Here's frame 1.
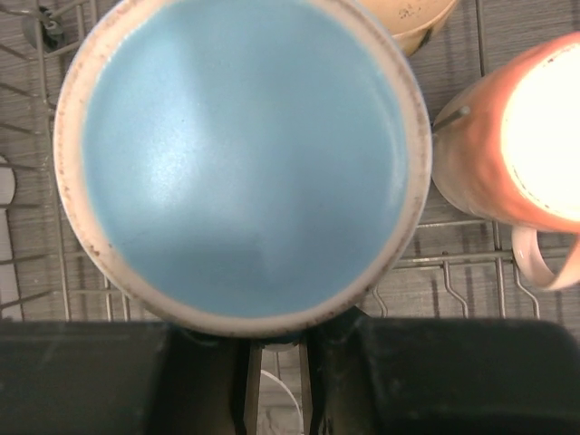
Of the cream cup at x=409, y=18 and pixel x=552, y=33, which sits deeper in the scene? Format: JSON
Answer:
{"estimate": "pixel x=552, y=33"}
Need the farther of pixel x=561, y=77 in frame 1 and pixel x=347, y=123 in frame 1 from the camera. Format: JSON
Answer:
{"estimate": "pixel x=561, y=77 in frame 1"}
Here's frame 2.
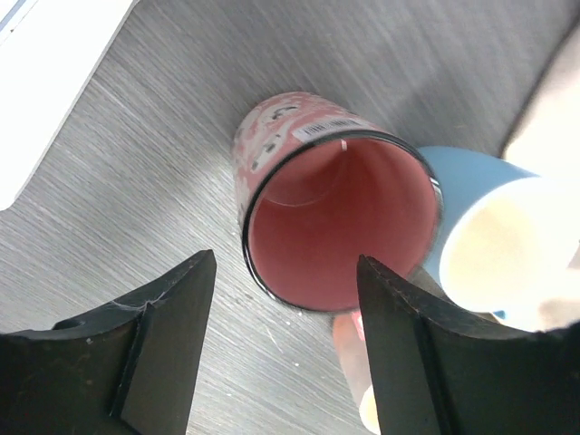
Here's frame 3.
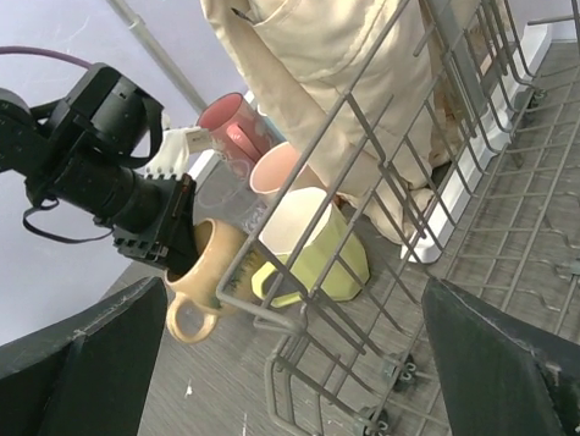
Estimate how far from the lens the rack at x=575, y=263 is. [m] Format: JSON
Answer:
{"estimate_m": 0.400}
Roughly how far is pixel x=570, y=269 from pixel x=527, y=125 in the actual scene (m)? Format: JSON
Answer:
{"estimate_m": 0.199}
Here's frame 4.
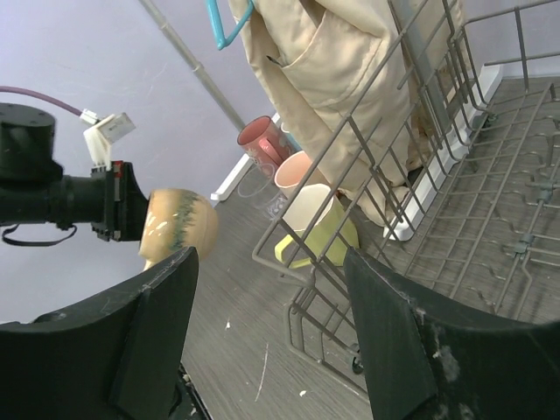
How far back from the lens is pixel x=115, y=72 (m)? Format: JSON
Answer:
{"estimate_m": 0.694}
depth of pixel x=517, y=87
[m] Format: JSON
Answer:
{"estimate_m": 0.536}
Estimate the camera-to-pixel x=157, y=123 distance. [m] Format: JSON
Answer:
{"estimate_m": 0.767}
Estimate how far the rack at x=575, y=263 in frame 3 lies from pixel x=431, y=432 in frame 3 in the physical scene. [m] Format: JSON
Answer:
{"estimate_m": 0.188}
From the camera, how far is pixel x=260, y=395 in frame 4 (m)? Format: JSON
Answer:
{"estimate_m": 0.456}
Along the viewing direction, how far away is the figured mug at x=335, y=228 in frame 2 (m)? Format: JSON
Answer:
{"estimate_m": 0.223}
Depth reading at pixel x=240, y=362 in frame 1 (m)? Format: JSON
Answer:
{"estimate_m": 0.068}
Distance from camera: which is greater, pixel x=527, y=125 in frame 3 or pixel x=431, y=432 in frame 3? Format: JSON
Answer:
{"estimate": "pixel x=527, y=125 in frame 3"}
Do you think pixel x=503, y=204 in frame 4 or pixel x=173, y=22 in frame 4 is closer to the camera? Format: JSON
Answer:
{"estimate": "pixel x=503, y=204 in frame 4"}
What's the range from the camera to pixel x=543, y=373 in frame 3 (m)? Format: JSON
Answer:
{"estimate_m": 0.077}
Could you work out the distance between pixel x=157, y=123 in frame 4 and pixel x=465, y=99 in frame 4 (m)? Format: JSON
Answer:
{"estimate_m": 0.609}
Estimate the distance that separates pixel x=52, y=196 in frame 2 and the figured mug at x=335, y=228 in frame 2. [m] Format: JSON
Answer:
{"estimate_m": 0.186}
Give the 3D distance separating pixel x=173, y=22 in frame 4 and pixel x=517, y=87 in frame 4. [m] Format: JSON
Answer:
{"estimate_m": 0.666}
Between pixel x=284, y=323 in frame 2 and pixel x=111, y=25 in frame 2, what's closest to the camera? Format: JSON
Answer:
{"estimate": "pixel x=111, y=25 in frame 2"}
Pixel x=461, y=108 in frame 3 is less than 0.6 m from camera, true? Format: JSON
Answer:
{"estimate": true}
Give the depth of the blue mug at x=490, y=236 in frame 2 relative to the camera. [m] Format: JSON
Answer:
{"estimate_m": 0.204}
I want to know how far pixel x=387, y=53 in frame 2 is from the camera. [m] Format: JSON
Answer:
{"estimate_m": 0.226}
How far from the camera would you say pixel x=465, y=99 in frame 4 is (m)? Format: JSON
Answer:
{"estimate_m": 0.515}
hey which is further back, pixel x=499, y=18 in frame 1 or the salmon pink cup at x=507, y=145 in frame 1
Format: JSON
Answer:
{"estimate": "pixel x=499, y=18 in frame 1"}
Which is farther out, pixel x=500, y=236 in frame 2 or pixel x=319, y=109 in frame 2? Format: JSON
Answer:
{"estimate": "pixel x=500, y=236 in frame 2"}
